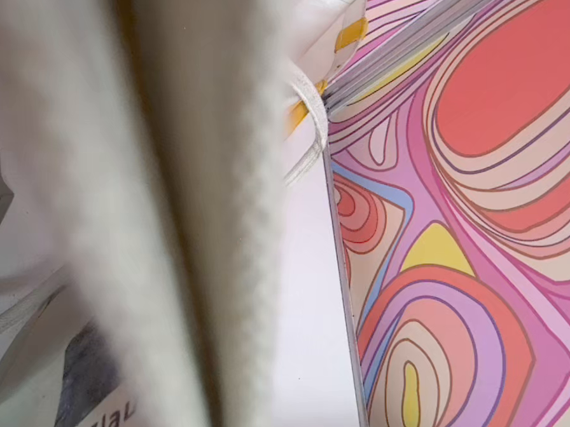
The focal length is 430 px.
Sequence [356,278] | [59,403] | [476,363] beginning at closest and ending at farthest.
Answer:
1. [59,403]
2. [476,363]
3. [356,278]

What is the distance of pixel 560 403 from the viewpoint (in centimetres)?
53.9

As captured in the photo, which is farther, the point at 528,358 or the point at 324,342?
the point at 324,342

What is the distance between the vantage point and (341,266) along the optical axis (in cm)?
77.4

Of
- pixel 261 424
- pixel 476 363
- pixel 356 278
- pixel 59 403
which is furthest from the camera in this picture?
pixel 356 278

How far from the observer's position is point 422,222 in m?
0.714

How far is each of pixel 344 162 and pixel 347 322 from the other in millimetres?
300

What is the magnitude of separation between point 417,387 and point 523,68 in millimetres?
451

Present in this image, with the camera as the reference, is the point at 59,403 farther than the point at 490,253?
No

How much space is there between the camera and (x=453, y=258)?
0.663 meters

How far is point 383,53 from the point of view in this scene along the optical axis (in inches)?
31.54

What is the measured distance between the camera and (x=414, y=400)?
67.1 centimetres

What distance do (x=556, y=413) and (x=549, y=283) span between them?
140 mm

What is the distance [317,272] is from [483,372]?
25.3cm

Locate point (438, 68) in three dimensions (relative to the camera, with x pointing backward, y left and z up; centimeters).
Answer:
(-74.2, -24.1, 21.9)

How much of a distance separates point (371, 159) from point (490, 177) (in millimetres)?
215

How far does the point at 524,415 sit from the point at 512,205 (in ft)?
0.811

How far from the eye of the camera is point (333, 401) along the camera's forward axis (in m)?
0.633

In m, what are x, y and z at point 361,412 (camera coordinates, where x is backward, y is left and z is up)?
(-0.678, -0.113, -0.288)

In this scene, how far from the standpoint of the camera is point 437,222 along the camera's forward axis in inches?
27.28

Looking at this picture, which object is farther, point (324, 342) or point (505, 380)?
point (324, 342)

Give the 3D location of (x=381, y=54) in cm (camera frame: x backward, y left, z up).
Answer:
(-80.4, -16.5, 26.7)

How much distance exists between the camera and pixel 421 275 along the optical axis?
69.8cm
